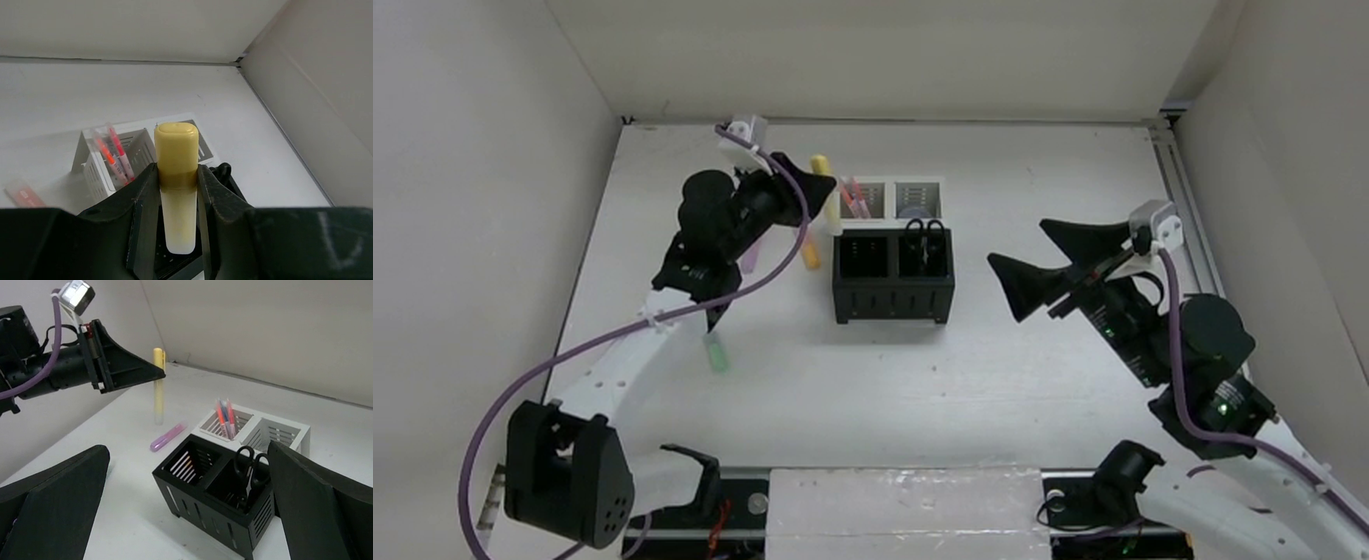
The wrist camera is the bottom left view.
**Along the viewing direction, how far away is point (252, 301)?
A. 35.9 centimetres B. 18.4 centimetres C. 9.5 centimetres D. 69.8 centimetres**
D

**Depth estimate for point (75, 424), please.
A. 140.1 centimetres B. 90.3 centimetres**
B

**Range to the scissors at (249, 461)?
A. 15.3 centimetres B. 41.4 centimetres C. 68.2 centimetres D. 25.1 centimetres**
B

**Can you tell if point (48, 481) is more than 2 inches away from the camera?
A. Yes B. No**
A

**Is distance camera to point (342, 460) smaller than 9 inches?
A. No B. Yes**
A

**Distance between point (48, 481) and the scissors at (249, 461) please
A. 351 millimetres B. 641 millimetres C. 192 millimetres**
A

